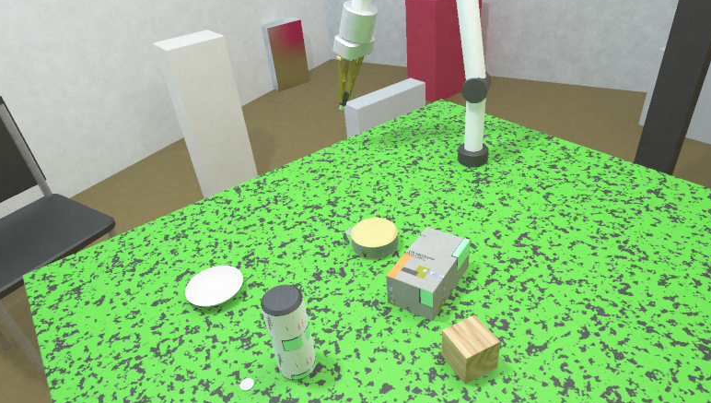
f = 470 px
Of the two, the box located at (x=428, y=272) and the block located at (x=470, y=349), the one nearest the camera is the block.
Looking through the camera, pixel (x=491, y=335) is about 60.2 cm away.
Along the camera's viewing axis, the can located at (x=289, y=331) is 57.8 cm out.
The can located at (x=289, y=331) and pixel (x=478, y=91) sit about 63.7 cm from each other.
